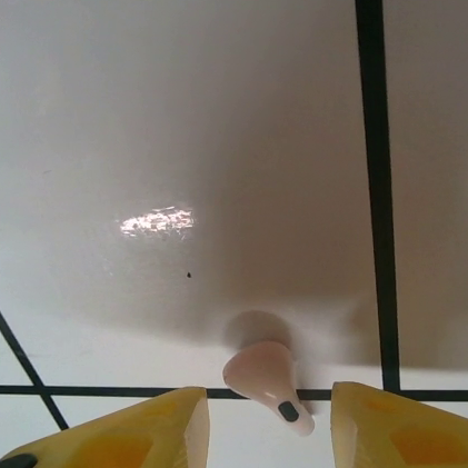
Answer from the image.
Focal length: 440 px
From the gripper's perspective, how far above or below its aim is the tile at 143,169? Up by 1.9 inches
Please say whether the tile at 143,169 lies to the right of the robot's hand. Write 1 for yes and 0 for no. 0
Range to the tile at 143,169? About 3.4 inches
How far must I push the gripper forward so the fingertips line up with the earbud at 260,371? About 0.3 inches
